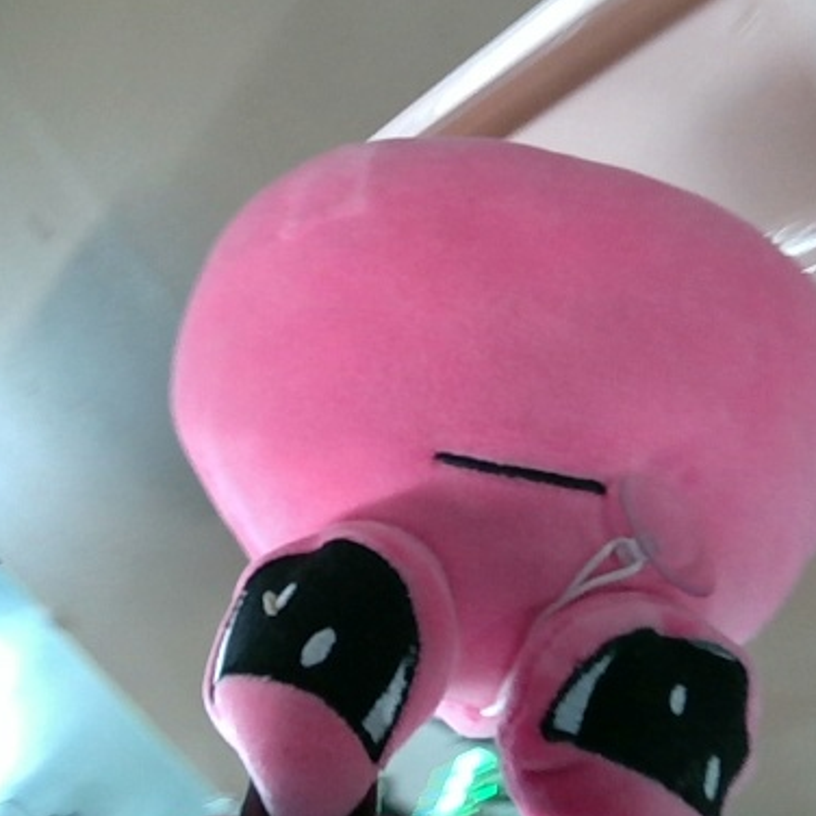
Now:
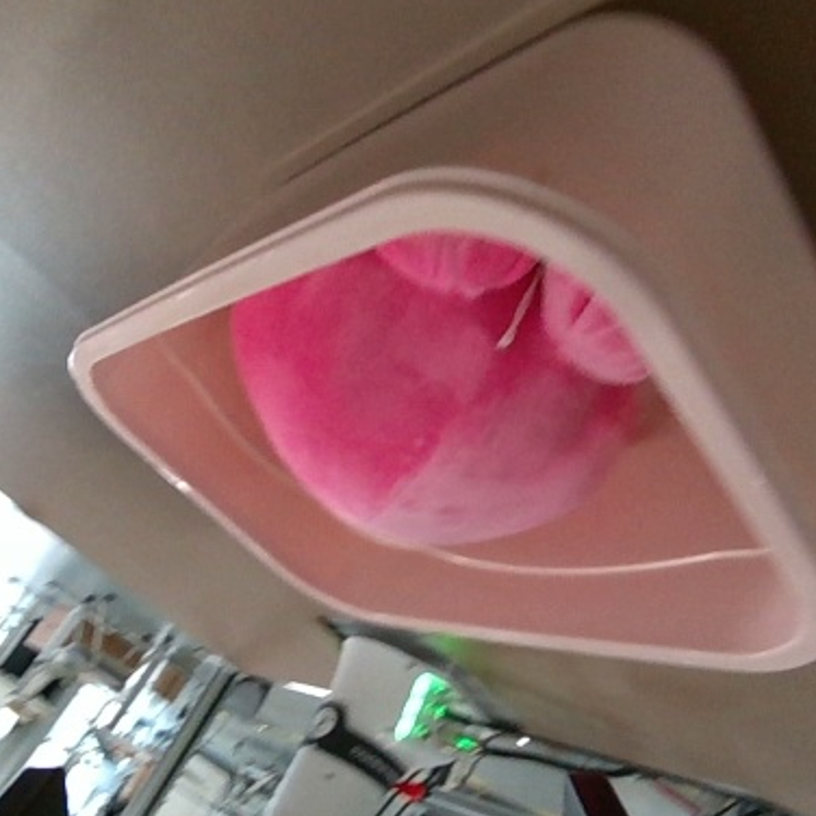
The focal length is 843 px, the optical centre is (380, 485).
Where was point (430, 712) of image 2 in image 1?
[478, 793]
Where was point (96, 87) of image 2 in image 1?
[283, 84]
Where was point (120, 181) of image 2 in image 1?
[280, 173]
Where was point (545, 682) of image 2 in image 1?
hidden
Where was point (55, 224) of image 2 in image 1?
[202, 232]
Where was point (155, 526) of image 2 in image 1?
[200, 605]
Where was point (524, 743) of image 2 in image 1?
out of view
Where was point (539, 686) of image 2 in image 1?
hidden
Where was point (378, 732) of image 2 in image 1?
[423, 809]
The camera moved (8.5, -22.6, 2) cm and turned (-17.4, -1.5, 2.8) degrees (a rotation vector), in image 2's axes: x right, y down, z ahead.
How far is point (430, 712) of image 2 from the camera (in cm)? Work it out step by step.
Same point in image 1: (478, 793)
Lens distortion: small
With the camera's turn undone = (478, 793) rotated by (17.4, 1.5, -2.8) degrees = (502, 520)
Parallax in y = 520 - 712 = -192 px
Pixels from centre = 520 - 485 = 35 px
Depth = (focal length * move down - pixels from centre * move ahead) / parallax = (843 * (-22.6) - 35 * 2) / (-192) = (-19051.8 - 70) / (-192) = -19121.8 / (-192) = 99.6 cm
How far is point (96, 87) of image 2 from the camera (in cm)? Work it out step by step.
Same point in image 1: (283, 84)
Lens distortion: small
With the camera's turn undone = (283, 84) rotated by (17.4, 1.5, -2.8) degrees = (255, -288)
Parallax in y = -288 - 87 = -375 px
Pixels from centre = -288 - 485 = -773 px
Depth = (focal length * move down - pixels from centre * move ahead) / parallax = (843 * (-22.6) - (-773) * 2) / (-375) = (-19051.8 - (-1546)) / (-375) = -17505.8 / (-375) = 46.7 cm
